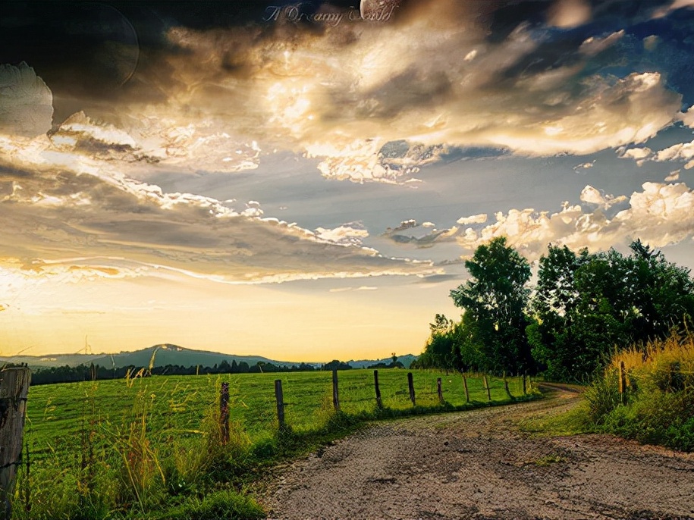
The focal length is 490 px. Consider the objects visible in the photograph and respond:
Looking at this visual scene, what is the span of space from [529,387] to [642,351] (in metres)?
23.9

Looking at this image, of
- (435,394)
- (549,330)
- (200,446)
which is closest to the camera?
(200,446)

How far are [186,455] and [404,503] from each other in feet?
12.5

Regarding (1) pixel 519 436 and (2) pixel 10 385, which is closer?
(2) pixel 10 385

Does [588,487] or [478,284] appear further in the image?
[478,284]

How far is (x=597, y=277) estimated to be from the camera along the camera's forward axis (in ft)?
163

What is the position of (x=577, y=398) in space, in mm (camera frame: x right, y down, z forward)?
(12777, 7702, 27606)

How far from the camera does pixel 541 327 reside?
52.0 m

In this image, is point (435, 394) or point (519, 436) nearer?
point (519, 436)

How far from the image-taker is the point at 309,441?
41.7ft

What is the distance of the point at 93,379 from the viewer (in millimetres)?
7209

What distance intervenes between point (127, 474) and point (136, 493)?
0.37m

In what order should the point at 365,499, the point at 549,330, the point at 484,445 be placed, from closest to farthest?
the point at 365,499
the point at 484,445
the point at 549,330

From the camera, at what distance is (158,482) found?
7279mm

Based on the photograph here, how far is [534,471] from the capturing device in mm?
8809

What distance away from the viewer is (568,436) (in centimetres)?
1271

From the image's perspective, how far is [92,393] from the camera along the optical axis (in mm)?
6764

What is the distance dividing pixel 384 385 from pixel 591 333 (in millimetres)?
20203

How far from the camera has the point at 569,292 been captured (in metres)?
54.5

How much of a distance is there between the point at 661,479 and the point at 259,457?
23.8ft

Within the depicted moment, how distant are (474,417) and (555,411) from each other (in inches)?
118

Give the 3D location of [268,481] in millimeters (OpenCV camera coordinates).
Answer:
(-1381, 3904, 8531)

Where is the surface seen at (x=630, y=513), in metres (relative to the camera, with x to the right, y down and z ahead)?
(3.57, 3.20, 6.29)
